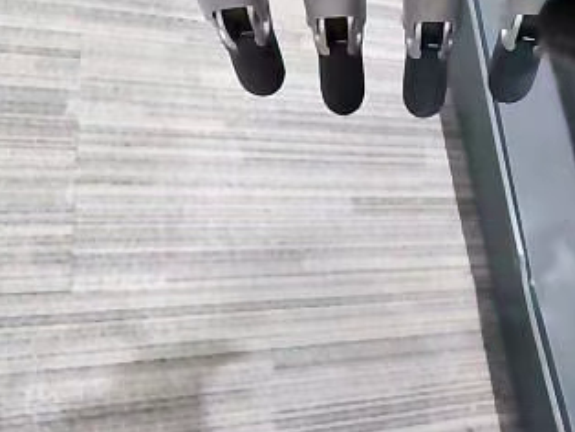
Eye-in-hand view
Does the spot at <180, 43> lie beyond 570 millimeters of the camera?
Yes.
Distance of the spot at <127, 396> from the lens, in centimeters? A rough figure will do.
I'd estimate 56 centimeters.
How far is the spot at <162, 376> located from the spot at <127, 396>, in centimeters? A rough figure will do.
It comes to 3 centimeters.
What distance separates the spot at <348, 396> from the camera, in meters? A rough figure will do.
Around 0.58 meters.
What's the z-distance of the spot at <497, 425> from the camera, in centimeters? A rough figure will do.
The depth is 59 centimeters.
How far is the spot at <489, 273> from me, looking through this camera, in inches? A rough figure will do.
It's 26 inches away.
